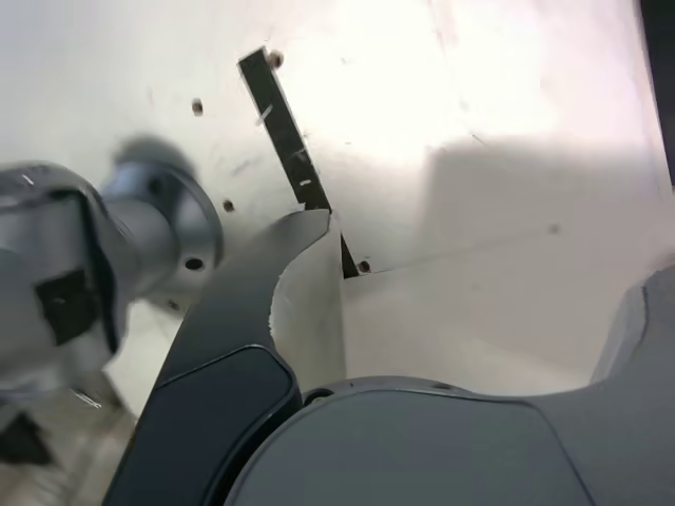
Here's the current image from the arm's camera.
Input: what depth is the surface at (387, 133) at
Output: Approx. 0.231m
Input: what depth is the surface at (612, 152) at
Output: Approx. 0.197m
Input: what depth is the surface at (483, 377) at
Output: Approx. 0.266m
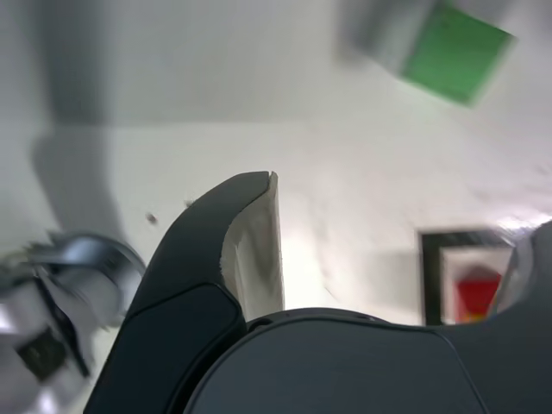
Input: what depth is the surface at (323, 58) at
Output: Approx. 0.236m
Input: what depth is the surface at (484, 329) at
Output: Approx. 0.056m
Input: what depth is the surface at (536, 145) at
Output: Approx. 0.223m
